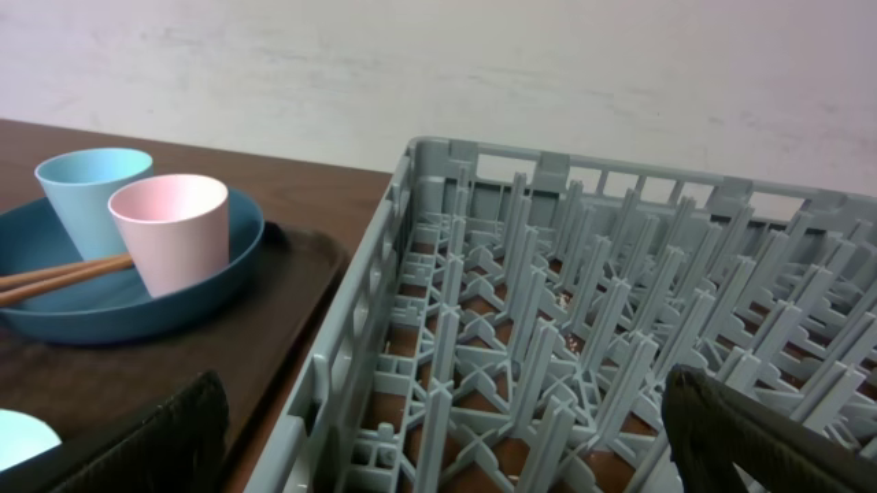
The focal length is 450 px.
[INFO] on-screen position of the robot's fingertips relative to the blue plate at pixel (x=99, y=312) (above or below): below
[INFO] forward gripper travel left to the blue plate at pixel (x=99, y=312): 15.2 cm
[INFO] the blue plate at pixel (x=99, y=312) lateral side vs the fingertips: left
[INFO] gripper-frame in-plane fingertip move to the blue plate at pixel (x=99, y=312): 20.4 cm to the left and 7.7 cm down
